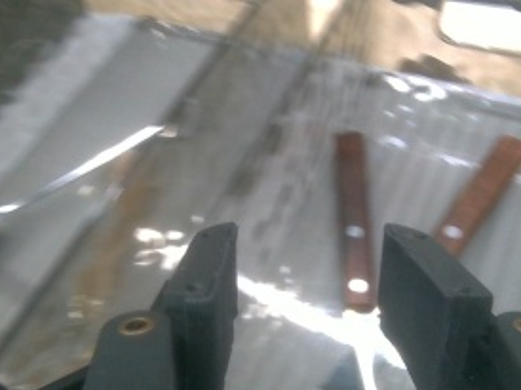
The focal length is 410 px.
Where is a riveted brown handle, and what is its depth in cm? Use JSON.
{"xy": [478, 198], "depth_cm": 19.4}
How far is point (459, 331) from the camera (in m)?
0.070
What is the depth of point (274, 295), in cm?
20.0
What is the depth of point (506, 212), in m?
0.202
